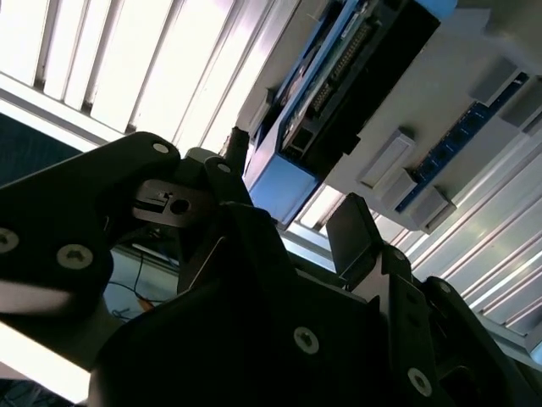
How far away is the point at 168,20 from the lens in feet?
0.819

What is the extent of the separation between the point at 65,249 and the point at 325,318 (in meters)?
0.058

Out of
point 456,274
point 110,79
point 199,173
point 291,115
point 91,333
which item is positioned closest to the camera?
point 91,333

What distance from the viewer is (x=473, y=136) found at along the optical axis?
0.251 metres

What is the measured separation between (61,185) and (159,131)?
9.12 inches

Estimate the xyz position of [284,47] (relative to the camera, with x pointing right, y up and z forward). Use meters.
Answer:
(0.011, 0.116, 0.252)

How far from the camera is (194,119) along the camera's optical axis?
0.289m

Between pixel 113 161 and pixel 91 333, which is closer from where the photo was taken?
pixel 91 333

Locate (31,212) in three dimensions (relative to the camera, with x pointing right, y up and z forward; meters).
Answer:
(-0.049, -0.002, 0.068)

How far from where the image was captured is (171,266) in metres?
1.293

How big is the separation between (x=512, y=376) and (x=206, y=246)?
91 mm

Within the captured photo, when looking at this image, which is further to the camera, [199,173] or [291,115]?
[291,115]

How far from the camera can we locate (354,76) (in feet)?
0.394

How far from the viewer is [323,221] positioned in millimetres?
340

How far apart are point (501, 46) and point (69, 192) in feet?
0.497

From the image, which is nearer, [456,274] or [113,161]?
[113,161]

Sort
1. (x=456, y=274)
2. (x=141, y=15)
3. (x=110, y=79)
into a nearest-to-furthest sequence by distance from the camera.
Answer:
1. (x=141, y=15)
2. (x=110, y=79)
3. (x=456, y=274)

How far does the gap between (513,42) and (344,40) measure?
0.200 feet

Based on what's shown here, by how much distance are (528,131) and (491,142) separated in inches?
1.16

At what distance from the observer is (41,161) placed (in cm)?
122.7

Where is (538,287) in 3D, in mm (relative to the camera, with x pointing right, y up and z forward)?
(301, -98, 373)

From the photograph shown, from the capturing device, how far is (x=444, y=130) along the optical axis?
0.907 feet

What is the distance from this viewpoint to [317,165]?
5.42 inches
